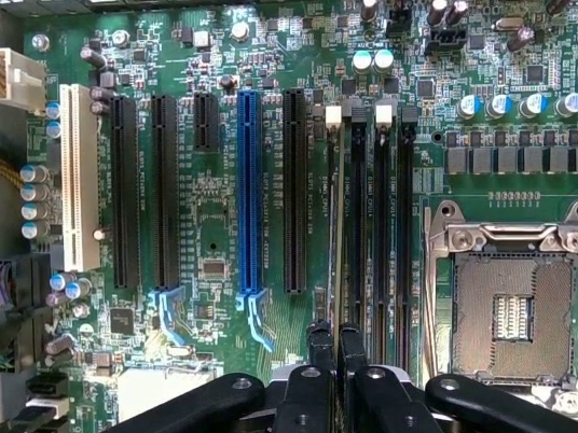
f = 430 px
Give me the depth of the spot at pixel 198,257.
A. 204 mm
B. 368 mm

A.

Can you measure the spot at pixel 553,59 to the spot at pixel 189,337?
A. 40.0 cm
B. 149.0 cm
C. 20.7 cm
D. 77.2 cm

C.

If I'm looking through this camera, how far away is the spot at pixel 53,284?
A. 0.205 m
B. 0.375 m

A.

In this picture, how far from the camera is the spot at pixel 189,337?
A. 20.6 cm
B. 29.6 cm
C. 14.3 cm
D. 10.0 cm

A.

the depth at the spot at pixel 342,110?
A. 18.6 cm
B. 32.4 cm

A.

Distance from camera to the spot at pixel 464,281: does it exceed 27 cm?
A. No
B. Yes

A.

